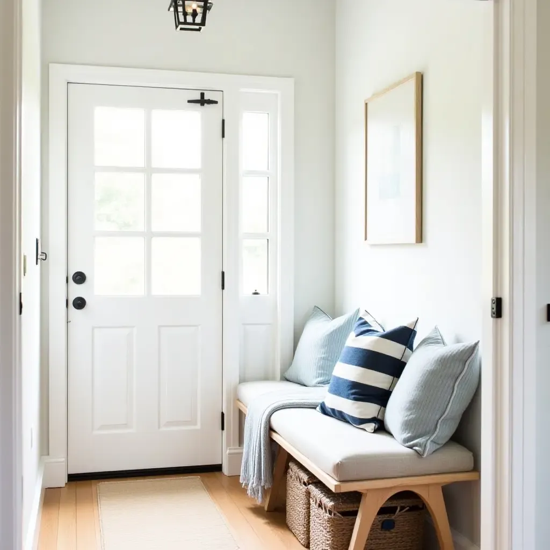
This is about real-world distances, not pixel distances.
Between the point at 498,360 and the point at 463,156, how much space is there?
2.80ft

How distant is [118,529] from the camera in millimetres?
3119

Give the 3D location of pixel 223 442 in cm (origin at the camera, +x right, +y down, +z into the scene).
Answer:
(-28, 93, 398)

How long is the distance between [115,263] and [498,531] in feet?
7.83

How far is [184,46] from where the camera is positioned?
12.7 feet

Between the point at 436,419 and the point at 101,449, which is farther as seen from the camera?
the point at 101,449

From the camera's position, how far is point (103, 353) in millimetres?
3836

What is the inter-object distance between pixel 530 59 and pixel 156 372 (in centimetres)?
252

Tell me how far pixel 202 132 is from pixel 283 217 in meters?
0.65

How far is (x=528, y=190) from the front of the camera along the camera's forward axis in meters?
2.20

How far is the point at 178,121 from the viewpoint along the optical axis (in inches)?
155

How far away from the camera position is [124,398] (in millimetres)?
3865

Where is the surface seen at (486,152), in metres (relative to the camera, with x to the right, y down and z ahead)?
(0.67, -0.39, 2.28)

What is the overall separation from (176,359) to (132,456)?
1.86 feet

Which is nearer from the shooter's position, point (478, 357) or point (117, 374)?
point (478, 357)

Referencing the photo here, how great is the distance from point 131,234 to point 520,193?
7.35 feet

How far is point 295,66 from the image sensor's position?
4.04 metres

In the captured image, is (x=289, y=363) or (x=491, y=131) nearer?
(x=491, y=131)

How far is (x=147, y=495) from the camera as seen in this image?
3.56 m

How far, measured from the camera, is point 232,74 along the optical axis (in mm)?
3932

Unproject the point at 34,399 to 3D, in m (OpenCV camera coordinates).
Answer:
(-1.10, 0.57, 3.28)

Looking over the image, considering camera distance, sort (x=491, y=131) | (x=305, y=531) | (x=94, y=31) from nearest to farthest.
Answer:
(x=491, y=131)
(x=305, y=531)
(x=94, y=31)

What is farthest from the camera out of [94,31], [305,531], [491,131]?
[94,31]
